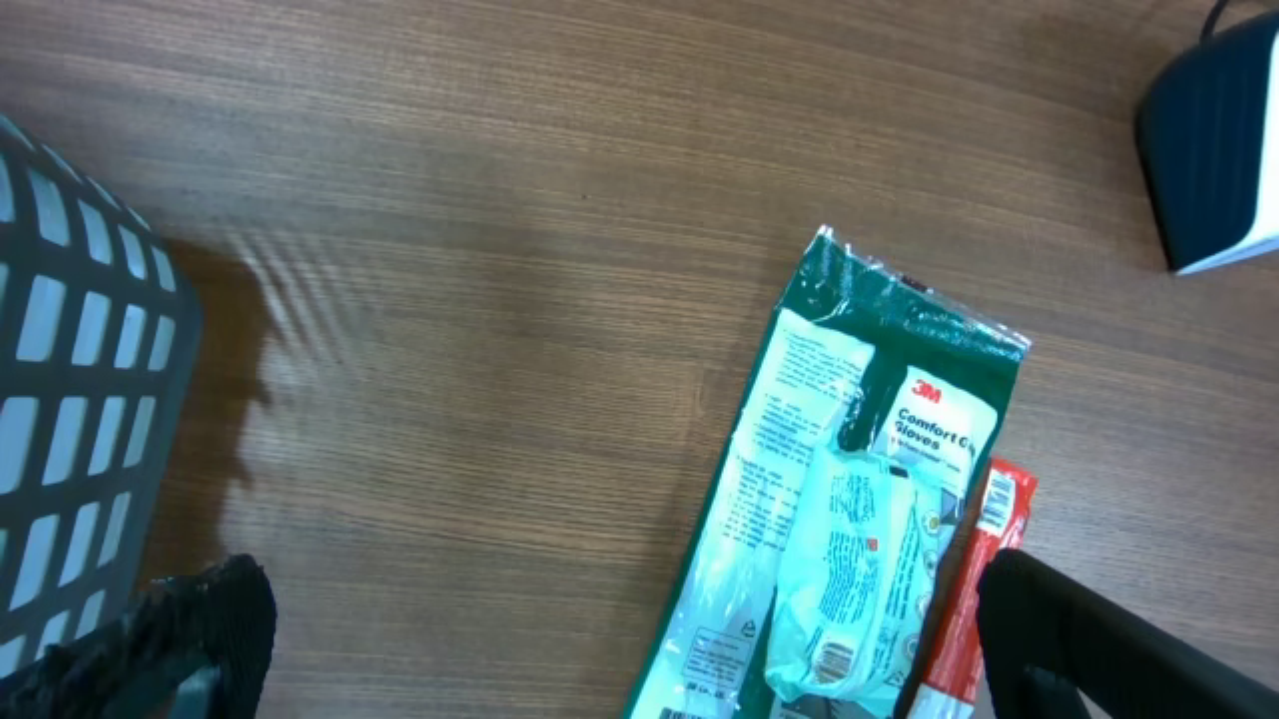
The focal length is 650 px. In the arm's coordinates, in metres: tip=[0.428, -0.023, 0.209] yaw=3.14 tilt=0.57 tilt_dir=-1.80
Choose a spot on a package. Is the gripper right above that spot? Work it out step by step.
Package: at (840, 522)
Spot straight below the gripper: (571, 476)
Gap right in the image ≈ 0.117 m
Gap up in the image ≈ -0.017 m
Image right, in the arm's axes = (cos(yaw), sin(yaw)) = (cos(3.14), sin(3.14)) = (-1.000, 0.002)
Image up, in the arm's axes = (-sin(yaw), cos(yaw)) = (-0.002, -1.000)
Move = gap right * image right + gap up * image up = 0.117 * (-1.000, 0.002) + (-0.017) * (-0.002, -1.000) = (-0.117, 0.017) m
Goal = tip + move = (0.428, -0.023) + (-0.117, 0.017) = (0.311, -0.006) m
Length of the move = sqrt((-0.117)^2 + 0.017^2) = 0.118 m
Lined up (within 0.02 m)? 0.118 >= 0.02, so no
